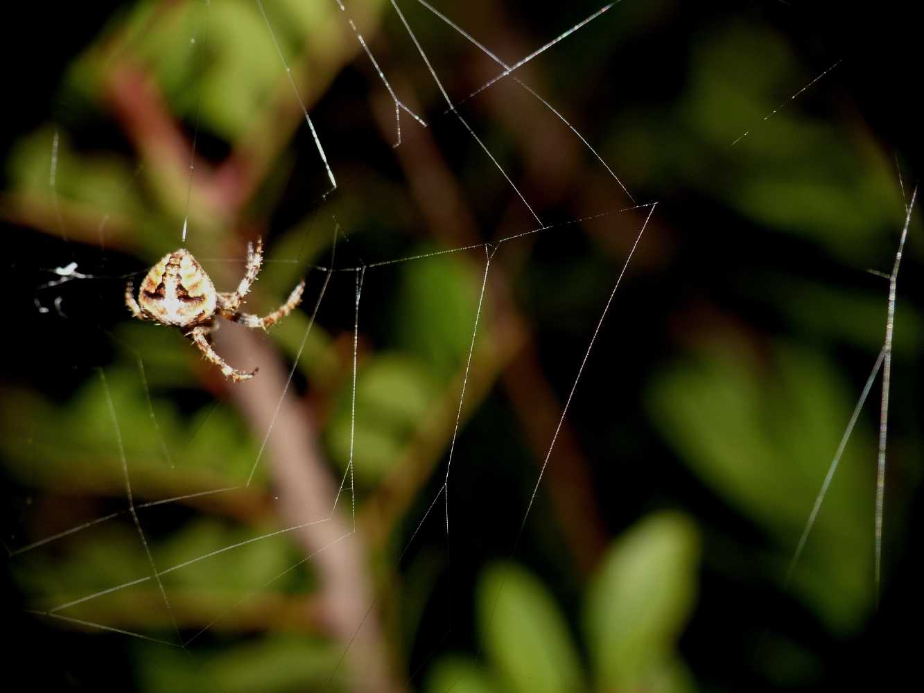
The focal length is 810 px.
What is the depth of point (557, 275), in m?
0.10
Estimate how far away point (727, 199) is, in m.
0.09
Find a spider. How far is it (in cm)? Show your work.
Location: (202, 301)
Edges: (125, 288), (288, 314)
Apparent span = √((288 - 125)² + (314 - 288)²) = 165 px
Actual span ≈ 2.0 cm
Depth = focal length · actual span / apparent span = 810 · 2.0 / 165 = 9.8 cm
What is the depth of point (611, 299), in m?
0.10
